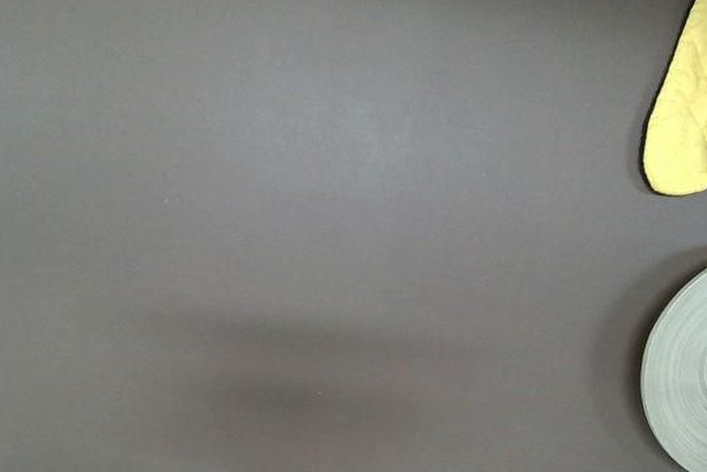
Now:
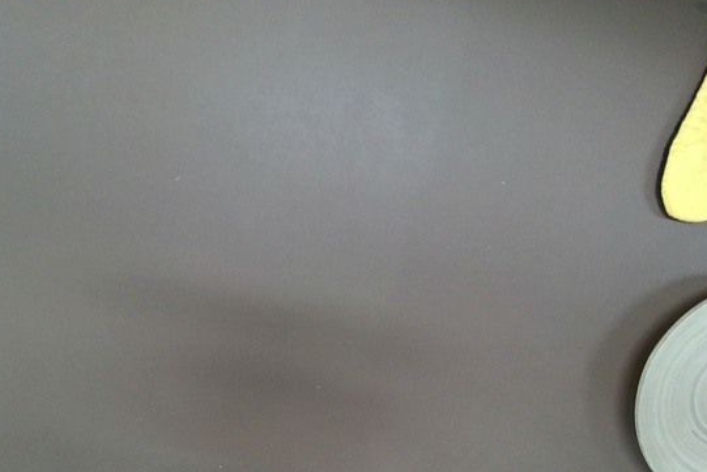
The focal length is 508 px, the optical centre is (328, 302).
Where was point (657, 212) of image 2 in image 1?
[643, 188]
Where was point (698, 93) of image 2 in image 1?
[670, 66]
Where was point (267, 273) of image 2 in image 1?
[259, 285]
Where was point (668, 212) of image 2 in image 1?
[654, 187]
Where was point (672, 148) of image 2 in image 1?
[650, 123]
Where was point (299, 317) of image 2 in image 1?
[295, 324]
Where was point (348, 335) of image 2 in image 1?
[344, 338]
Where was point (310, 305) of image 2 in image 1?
[304, 312]
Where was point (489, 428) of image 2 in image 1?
[495, 420]
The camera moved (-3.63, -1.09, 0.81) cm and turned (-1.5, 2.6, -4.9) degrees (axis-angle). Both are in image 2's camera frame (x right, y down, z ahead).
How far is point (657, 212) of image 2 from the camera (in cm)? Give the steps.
Same point in image 1: (643, 188)
Lens distortion: small
Corrected for the turn = (643, 188) rotated by (1.5, -2.6, 4.9) degrees = (622, 203)
Shift in x = 622 − 657 = -35 px
Pixels from centre = 622 − 328 = 294 px
Depth = (focal length × move right − pixels from centre × move ahead) / shift = (508 × (-3.63) − 294 × 0.81) / (-35) = (-1844.04 − 238.14) / (-35) = -2082.18 / (-35) = 59.5 cm
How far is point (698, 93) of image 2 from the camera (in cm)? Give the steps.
Same point in image 1: (670, 66)
Lens distortion: small
Corrected for the turn = (670, 66) rotated by (1.5, -2.6, 4.9) degrees = (660, 86)
Shift in x = 660 − 698 = -38 px
Pixels from centre = 660 − 328 = 332 px
Depth = (focal length × move right − pixels from centre × move ahead) / shift = (508 × (-3.63) − 332 × 0.81) / (-38) = (-1844.04 − 268.92) / (-38) = -2112.96 / (-38) = 55.6 cm
